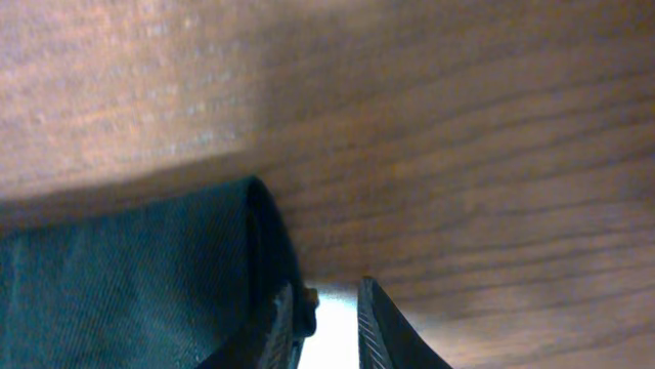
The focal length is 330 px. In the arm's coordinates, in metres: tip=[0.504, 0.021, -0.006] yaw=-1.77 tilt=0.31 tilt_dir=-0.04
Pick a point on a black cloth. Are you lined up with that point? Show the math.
Black cloth: pixel (133, 286)
Going straight down, the gripper lands at: (324, 297)
Gap right in the image ~ -0.052 m
Gap up in the image ~ 0.007 m
Image right, in the arm's axes = (cos(yaw), sin(yaw)) = (cos(-1.77), sin(-1.77)) = (-0.198, -0.980)
Image up, in the arm's axes = (-sin(yaw), cos(yaw)) = (0.980, -0.198)
Move = gap right * image right + gap up * image up = -0.052 * (-0.198, -0.980) + 0.007 * (0.980, -0.198) = (0.017, 0.050) m
Goal = tip + move = (0.504, 0.021) + (0.017, 0.050) = (0.521, 0.071) m
Distance to move = sqrt(0.017**2 + 0.050**2) = 0.053 m
Lined up (within 0.02 m)? 0.053 >= 0.02, so no
